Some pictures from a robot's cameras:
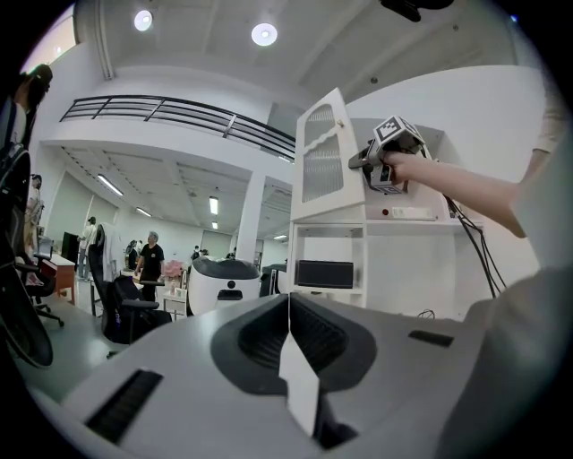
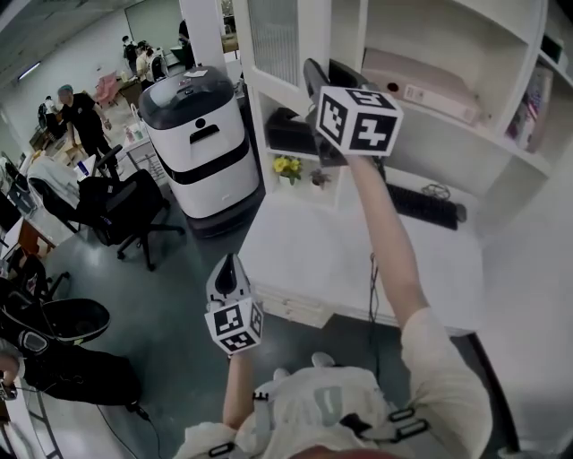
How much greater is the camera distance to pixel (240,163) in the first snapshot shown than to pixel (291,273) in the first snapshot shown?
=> ~1.35 meters
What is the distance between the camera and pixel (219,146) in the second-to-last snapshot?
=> ~1.72 meters
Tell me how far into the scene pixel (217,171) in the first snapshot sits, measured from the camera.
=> ~2.25 meters
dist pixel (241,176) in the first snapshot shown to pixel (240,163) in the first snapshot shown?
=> ~0.26 meters
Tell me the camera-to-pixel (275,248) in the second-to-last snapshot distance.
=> ~5.79 meters
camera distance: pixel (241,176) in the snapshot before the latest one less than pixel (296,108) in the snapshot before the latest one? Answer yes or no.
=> yes
